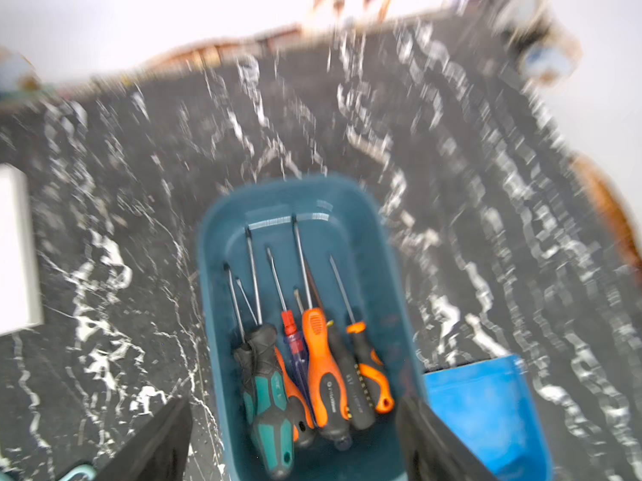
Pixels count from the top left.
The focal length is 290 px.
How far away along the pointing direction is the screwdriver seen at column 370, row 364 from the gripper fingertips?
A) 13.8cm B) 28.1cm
A)
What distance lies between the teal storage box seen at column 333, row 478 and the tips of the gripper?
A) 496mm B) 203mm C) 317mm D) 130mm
B)
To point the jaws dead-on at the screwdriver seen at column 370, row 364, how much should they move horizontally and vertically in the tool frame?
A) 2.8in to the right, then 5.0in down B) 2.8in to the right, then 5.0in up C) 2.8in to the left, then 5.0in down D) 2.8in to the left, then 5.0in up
A)
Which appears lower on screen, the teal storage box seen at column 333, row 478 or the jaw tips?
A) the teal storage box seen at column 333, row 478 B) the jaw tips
A)
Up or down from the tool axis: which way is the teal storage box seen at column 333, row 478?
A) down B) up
A)
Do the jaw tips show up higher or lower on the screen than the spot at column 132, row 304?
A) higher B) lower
B)
